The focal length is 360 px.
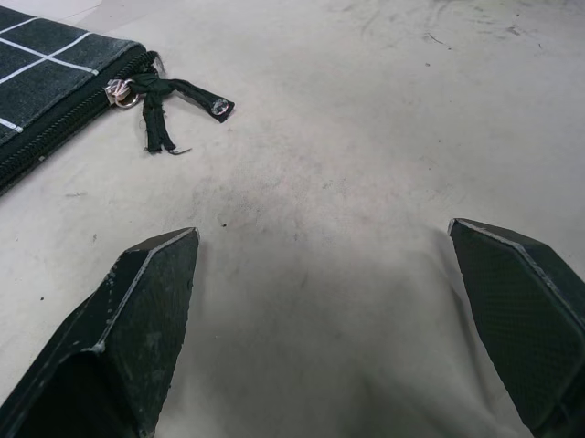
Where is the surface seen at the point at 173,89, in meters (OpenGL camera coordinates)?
(-0.055, 0.060, -0.166)

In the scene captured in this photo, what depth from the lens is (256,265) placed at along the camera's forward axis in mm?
110

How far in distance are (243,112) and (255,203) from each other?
5.0cm

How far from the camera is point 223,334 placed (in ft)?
0.32

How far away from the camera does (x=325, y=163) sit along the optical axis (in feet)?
0.43

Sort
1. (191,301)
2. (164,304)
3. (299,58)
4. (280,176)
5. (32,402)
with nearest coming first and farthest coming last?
(32,402) → (164,304) → (191,301) → (280,176) → (299,58)

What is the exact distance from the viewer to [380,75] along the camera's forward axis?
162 mm

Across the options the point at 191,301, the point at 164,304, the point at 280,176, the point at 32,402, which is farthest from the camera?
the point at 280,176

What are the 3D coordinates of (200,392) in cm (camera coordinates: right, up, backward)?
(-2.3, -4.3, -8.9)

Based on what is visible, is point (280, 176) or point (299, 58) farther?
point (299, 58)

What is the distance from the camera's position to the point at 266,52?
181 mm

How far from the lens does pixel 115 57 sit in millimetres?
166

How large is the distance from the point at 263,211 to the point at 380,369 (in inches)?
2.39

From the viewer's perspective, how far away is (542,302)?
0.206 ft

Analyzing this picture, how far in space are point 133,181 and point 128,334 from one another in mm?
89

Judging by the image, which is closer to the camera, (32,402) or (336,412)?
(32,402)

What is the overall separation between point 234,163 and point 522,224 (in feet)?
0.33

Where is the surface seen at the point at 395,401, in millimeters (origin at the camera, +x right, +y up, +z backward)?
(24, -44, -85)

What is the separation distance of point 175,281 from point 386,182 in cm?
7.8

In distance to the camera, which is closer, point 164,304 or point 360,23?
point 164,304

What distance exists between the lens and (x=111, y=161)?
144mm

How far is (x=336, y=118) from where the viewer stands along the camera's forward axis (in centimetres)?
14.7
